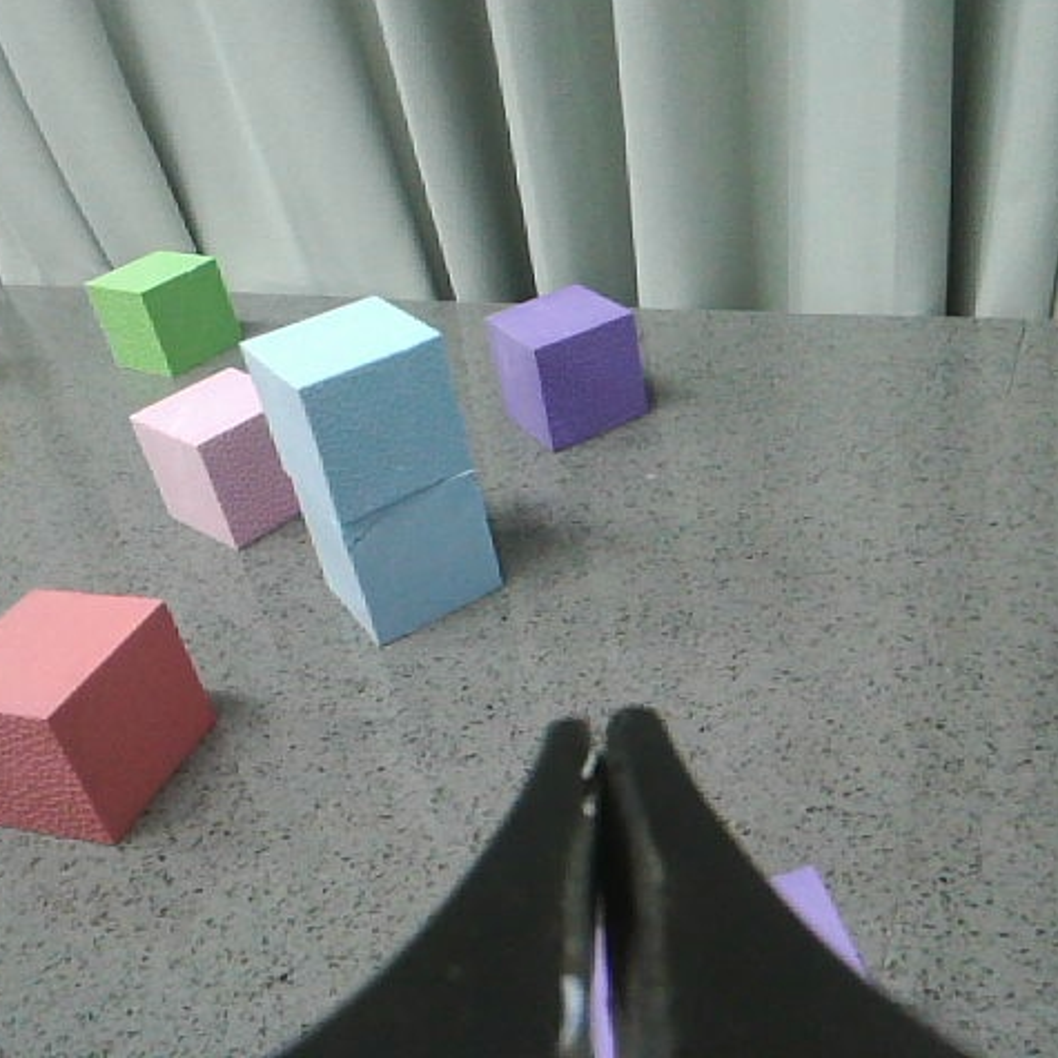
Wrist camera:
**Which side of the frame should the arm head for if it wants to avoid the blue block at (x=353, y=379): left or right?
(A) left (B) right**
B

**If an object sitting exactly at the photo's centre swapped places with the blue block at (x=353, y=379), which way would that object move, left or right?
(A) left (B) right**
A

